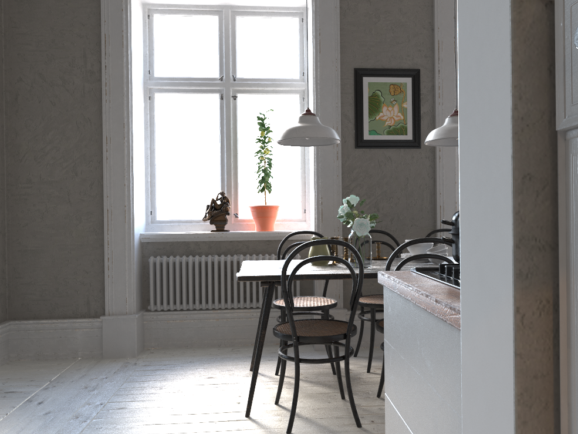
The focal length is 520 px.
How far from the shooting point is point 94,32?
391 cm

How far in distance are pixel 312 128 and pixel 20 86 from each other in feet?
7.74

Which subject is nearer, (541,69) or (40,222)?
(541,69)

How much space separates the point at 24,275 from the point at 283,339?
2333 mm

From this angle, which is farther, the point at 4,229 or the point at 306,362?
the point at 4,229

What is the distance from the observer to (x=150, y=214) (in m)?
4.31

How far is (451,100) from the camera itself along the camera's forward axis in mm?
4003

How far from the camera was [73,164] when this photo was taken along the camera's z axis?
3.90 meters

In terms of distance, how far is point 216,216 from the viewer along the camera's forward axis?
4.16 m

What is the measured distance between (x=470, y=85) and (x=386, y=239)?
10.9 feet

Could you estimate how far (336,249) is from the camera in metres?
3.22

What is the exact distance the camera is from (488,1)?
67cm

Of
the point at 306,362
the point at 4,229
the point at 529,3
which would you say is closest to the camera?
the point at 529,3

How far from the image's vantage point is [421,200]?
4022 millimetres

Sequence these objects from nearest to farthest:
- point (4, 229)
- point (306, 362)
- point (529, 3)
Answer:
point (529, 3) → point (306, 362) → point (4, 229)

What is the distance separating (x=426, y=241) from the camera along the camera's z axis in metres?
2.39

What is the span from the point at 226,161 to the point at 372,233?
133 cm

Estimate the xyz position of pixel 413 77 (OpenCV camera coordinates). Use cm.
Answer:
(97, -109, 401)

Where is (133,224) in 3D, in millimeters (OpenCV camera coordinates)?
(-1153, 57, 3919)

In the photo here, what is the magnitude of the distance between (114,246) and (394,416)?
2955 mm

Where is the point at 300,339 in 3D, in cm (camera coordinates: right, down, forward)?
(5, 59, 249)

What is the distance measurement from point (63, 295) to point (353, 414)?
244cm
